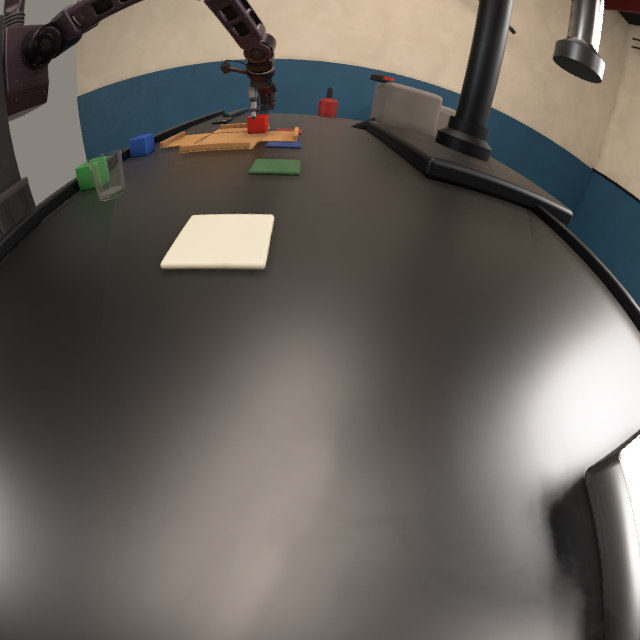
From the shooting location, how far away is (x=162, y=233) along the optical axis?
24.1 centimetres

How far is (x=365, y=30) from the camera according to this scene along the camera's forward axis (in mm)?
1582

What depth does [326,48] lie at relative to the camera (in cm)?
174.4

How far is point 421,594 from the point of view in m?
0.07

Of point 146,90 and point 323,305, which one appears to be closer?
point 323,305

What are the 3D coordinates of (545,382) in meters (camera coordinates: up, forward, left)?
(-0.049, 0.161, -0.176)

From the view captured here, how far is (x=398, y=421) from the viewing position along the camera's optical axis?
137 mm

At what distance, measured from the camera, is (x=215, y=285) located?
194 mm

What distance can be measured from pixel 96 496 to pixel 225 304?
14.6 centimetres

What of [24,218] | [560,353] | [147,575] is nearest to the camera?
[147,575]

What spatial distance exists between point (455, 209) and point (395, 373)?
13.42 inches

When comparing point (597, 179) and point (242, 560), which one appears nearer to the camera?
point (242, 560)

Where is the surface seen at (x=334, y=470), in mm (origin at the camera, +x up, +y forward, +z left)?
(-71, 117, -7)

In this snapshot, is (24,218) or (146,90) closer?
(24,218)

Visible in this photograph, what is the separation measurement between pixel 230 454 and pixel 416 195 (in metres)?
0.42

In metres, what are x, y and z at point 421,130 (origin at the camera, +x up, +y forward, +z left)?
(0.704, 0.811, -0.377)

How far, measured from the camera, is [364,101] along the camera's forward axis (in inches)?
85.20

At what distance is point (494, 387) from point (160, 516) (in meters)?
0.21

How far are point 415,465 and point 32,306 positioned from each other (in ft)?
1.07

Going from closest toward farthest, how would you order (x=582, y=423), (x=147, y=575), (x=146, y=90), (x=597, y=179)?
(x=147, y=575)
(x=582, y=423)
(x=146, y=90)
(x=597, y=179)

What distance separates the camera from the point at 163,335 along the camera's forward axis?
15.8 centimetres

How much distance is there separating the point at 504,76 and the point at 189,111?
3.52m

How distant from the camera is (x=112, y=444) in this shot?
0.10 meters
